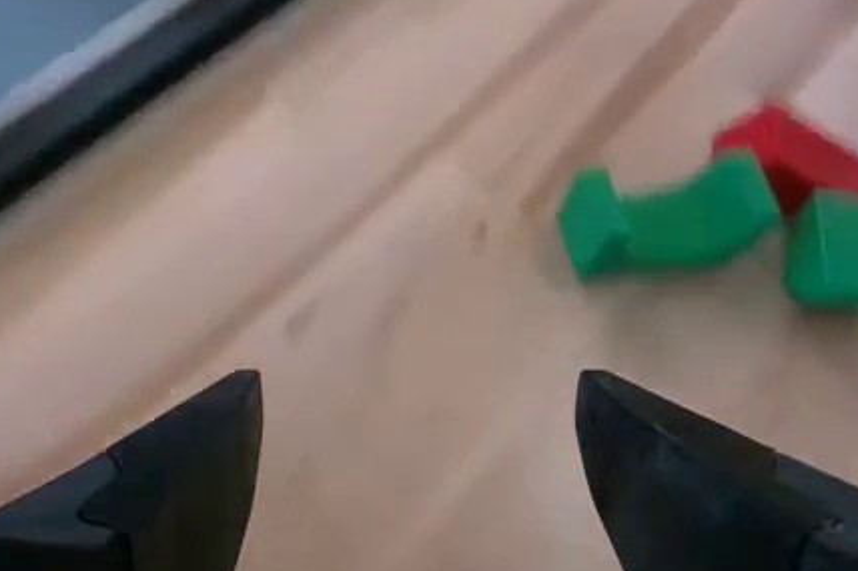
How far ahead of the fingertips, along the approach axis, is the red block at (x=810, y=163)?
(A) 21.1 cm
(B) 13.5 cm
B

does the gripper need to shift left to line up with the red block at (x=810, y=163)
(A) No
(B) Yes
A

